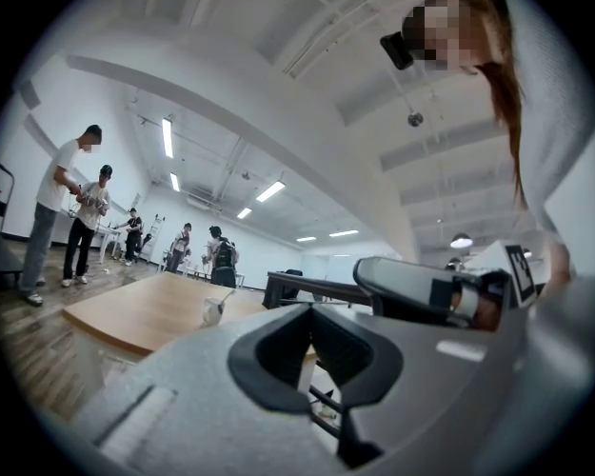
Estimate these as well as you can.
### What distance separates the cup @ (211, 311) from the camera in metres? Answer in JSON.
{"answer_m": 0.41}

### How far is the point at (331, 247) from me, looking through this camera in metres? Answer in JSON.
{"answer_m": 5.28}

### Is the separation between the point at (181, 133) and the camera under 0.9 m? Answer in JSON.
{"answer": false}

### Which is farther from the spot the photo was taken from, the point at (326, 133) or the point at (312, 213)? Answer in JSON.
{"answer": "point at (312, 213)"}

### Roughly how far is the point at (312, 213) from the cup @ (211, 311) in the actual scene in metres? Answer in JSON.
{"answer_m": 4.66}

### Find the depth of the point at (434, 228). I need it in metres. Answer in JSON.
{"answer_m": 3.79}

